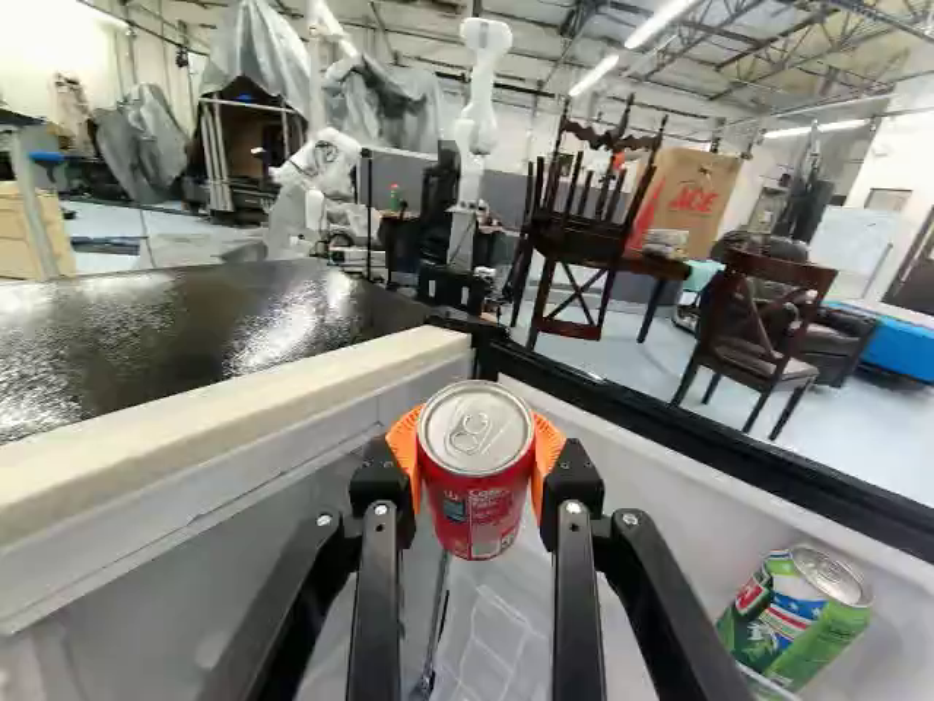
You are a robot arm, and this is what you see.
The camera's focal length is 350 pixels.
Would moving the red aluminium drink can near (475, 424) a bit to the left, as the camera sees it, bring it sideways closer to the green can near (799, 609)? No
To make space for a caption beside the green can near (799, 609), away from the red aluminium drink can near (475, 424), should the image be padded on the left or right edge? Right
